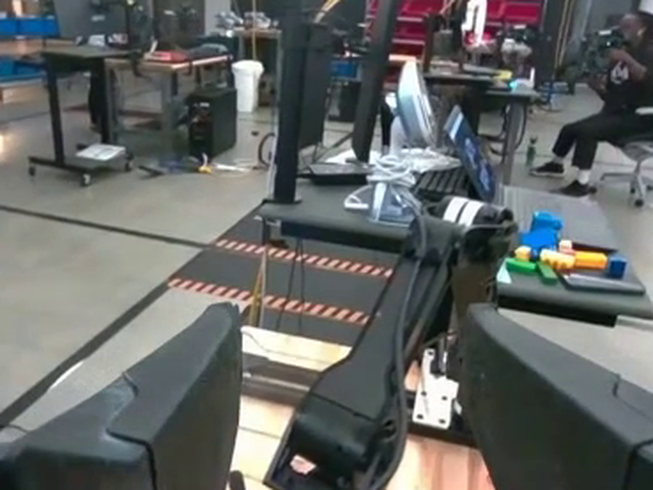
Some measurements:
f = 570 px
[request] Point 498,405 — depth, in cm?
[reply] Point 498,405 sits about 8.9 cm away.
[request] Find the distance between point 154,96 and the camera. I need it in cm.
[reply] It's roughly 546.4 cm from the lens.
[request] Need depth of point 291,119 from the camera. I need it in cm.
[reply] It's about 123.4 cm away.
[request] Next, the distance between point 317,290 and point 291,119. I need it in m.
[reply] ~1.657 m
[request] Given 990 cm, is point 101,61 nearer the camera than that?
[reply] Yes
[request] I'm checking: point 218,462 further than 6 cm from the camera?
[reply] Yes
